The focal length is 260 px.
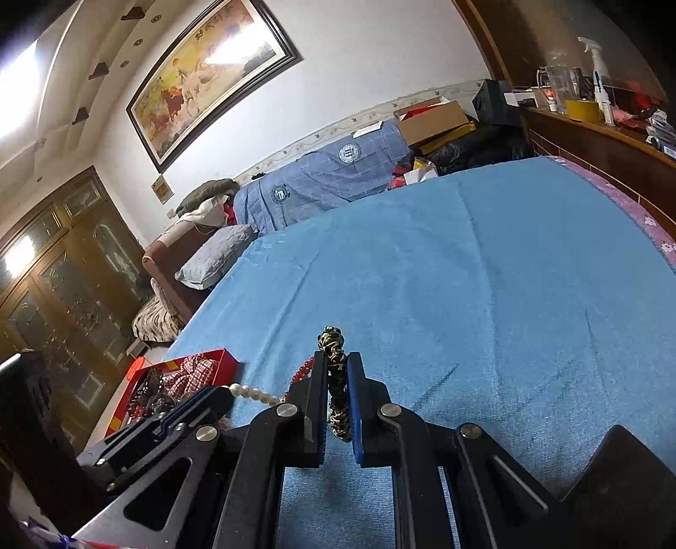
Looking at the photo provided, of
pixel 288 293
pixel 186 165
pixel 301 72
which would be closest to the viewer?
pixel 288 293

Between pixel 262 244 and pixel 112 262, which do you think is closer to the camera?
pixel 262 244

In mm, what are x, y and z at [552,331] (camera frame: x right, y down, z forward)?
(192, 36, 164)

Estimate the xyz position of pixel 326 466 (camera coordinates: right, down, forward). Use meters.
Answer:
(-0.005, 0.142, 0.175)

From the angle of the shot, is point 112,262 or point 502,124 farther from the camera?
point 112,262

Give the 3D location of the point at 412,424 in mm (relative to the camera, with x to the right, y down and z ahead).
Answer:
(23, 39, 67)

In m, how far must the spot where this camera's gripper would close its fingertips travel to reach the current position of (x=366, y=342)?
0.14

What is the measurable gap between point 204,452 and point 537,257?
1.096ft

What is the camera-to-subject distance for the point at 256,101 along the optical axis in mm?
1544

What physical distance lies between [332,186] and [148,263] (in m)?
1.41

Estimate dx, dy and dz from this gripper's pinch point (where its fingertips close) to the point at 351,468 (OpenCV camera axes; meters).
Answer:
(0.013, 0.102, 0.037)

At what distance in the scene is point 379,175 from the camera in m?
1.41

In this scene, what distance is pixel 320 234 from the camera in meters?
0.56

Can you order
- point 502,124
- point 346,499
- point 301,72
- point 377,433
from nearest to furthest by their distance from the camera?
point 377,433 → point 346,499 → point 502,124 → point 301,72

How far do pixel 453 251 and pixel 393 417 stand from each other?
0.29 meters

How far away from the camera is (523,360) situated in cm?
16.5

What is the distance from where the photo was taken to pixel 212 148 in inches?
75.19

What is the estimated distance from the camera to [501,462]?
4.6 cm

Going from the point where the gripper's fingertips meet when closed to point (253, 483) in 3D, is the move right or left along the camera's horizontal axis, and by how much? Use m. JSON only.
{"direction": "left", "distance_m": 0.020}

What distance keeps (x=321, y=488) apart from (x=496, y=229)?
365mm

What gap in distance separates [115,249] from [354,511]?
4134mm

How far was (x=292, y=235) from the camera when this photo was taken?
64.2 centimetres

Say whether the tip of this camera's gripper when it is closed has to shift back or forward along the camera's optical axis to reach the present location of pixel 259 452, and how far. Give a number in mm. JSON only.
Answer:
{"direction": "back", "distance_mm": 73}

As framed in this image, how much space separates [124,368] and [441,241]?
3917 millimetres

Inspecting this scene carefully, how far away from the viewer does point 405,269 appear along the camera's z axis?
331 mm

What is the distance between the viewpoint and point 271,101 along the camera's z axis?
1526mm

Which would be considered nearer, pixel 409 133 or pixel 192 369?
pixel 192 369
